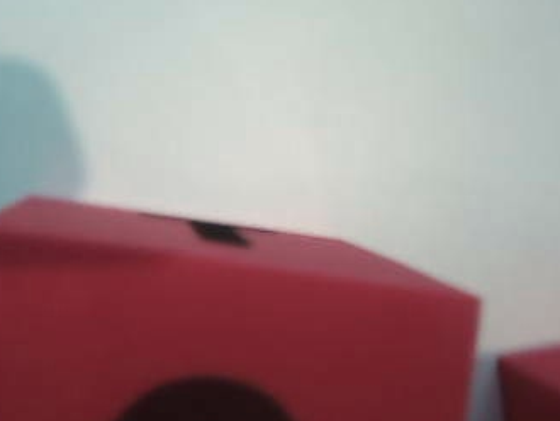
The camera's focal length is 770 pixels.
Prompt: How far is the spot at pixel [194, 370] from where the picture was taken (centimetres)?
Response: The spot at pixel [194, 370] lies at roughly 7.5 centimetres from the camera.

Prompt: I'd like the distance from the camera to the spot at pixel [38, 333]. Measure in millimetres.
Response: The spot at pixel [38, 333] is at a depth of 71 millimetres.

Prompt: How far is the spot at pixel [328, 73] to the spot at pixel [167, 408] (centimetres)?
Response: In the real scene, the spot at pixel [328, 73] and the spot at pixel [167, 408] are separated by 7.0 centimetres, point to point.

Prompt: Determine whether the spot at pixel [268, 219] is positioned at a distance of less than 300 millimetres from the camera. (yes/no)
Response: yes

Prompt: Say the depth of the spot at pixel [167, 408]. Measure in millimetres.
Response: Seen from the camera, the spot at pixel [167, 408] lies at a depth of 75 millimetres.

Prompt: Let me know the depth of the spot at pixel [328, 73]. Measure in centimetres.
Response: From the viewpoint of this photo, the spot at pixel [328, 73] is 12.7 centimetres away.

